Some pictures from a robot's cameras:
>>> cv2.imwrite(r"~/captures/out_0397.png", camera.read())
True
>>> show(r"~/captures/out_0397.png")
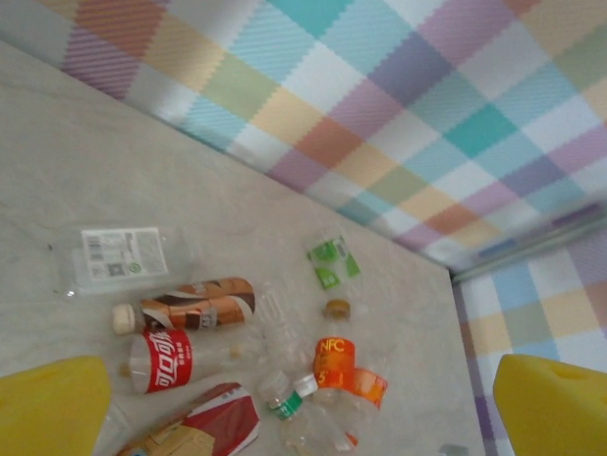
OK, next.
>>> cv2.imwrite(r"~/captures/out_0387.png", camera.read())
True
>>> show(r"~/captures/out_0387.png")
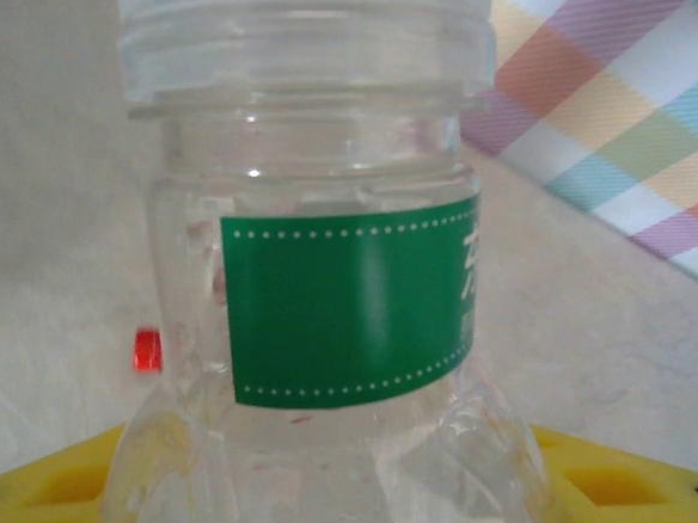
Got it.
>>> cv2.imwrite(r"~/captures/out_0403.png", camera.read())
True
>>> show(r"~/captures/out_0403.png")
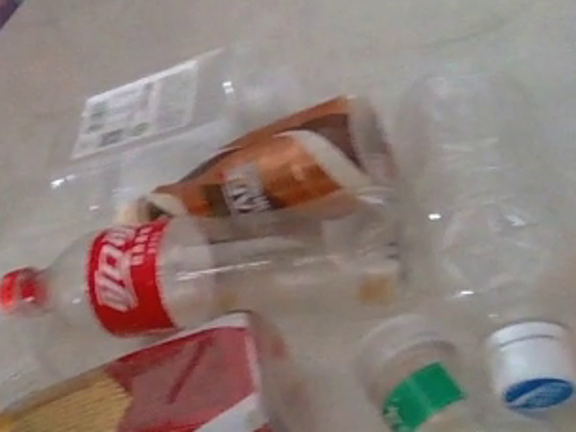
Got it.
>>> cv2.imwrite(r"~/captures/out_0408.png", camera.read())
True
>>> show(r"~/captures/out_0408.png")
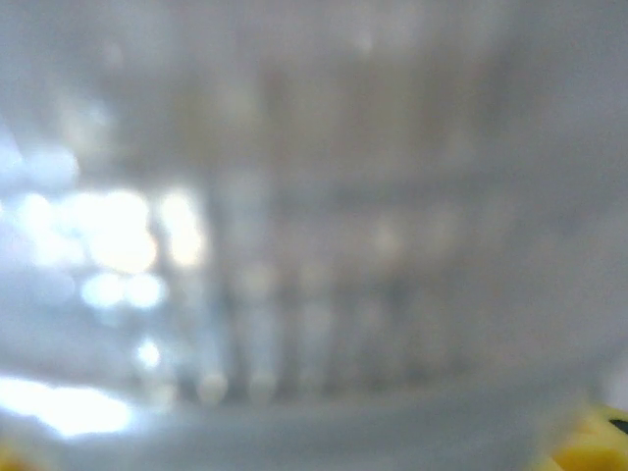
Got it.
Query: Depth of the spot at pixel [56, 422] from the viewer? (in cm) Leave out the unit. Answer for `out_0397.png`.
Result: 7.4
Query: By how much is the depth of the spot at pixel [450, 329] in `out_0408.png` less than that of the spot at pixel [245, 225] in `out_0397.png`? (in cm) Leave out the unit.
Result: 47.6
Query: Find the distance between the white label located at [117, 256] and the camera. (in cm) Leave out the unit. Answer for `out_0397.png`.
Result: 41.8
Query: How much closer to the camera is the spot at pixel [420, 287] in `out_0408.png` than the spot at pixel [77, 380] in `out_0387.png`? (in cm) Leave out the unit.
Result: 17.3
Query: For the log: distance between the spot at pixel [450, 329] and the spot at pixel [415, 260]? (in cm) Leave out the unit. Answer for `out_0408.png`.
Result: 3.0
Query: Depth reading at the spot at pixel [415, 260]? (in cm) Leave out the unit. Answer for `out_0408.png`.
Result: 14.8
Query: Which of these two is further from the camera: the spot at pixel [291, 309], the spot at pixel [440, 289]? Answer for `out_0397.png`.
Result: spot at pixel [440, 289]
